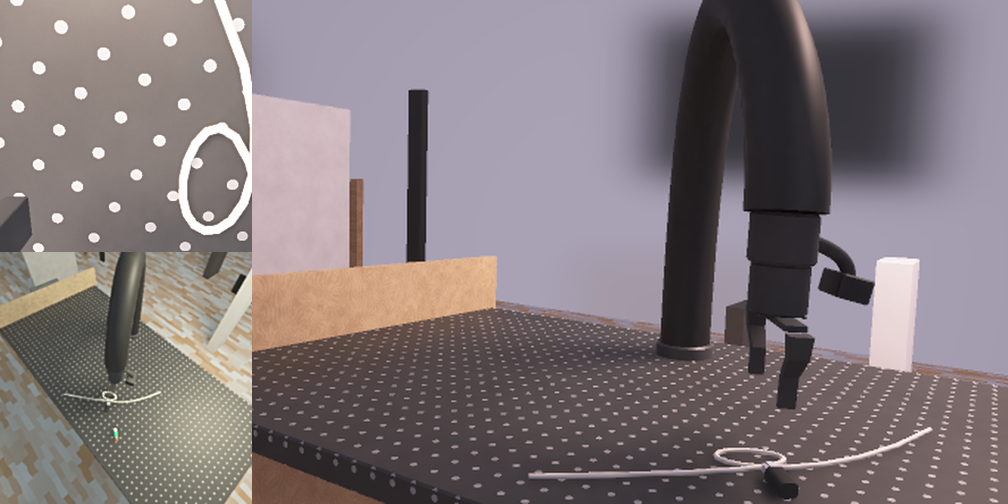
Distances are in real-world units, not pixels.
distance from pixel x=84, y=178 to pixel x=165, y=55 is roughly 84 mm
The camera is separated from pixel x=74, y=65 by 155 mm.
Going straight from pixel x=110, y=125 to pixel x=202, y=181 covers 60 mm.
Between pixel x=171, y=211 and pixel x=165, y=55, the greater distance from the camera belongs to pixel x=171, y=211.
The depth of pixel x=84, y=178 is 176 mm.
